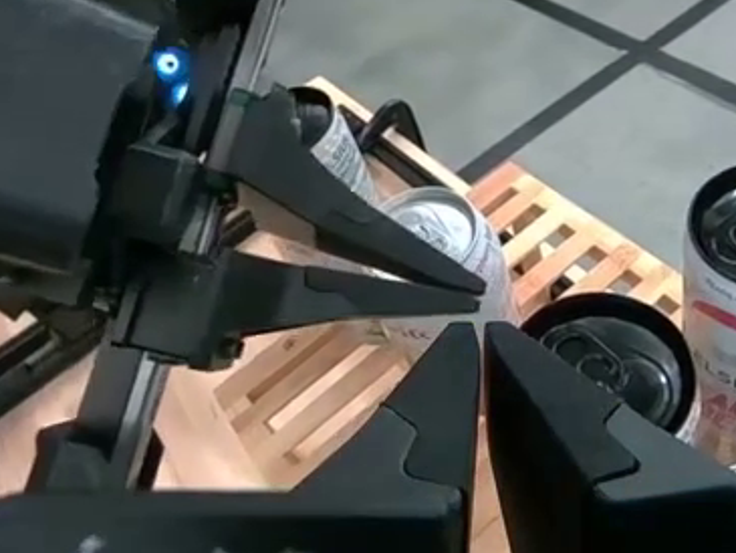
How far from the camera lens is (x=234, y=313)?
165 millimetres

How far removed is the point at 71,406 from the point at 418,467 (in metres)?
0.702

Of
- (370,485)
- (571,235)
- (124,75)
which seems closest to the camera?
(370,485)

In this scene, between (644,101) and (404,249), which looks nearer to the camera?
(404,249)

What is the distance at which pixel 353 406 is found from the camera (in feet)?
1.264

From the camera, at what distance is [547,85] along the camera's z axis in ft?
6.498

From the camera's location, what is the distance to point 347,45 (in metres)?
2.479

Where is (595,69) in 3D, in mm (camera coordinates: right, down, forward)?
(711, -645, 1954)

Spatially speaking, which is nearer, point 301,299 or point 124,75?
point 124,75

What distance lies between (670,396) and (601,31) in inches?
85.14

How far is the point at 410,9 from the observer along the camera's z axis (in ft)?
8.194

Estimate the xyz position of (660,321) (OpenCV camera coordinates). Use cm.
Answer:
(8.6, 1.3, 18.7)

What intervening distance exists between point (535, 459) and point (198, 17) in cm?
15.4

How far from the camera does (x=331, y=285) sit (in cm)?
17.5

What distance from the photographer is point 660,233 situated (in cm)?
153.1

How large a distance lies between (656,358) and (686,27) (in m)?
2.129

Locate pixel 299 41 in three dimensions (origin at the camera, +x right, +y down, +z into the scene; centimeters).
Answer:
(-27.1, -94.6, 261.8)

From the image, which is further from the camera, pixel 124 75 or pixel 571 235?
pixel 571 235

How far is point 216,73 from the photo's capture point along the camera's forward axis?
0.175m

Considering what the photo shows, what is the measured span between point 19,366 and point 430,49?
1902 mm

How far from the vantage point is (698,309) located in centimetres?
21.2

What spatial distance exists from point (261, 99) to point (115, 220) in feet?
0.157

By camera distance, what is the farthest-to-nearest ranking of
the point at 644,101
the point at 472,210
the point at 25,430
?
the point at 644,101, the point at 25,430, the point at 472,210
